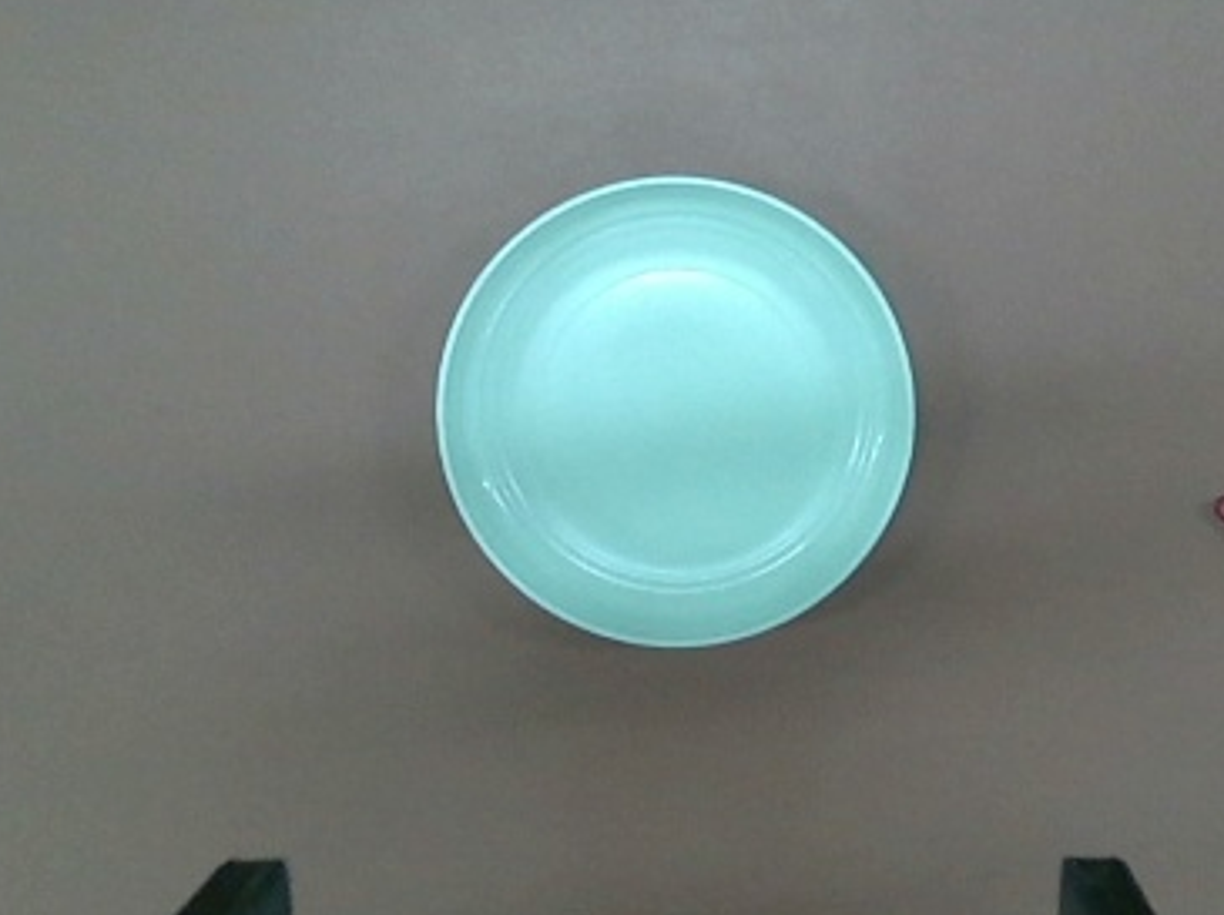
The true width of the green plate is 20.0 cm.
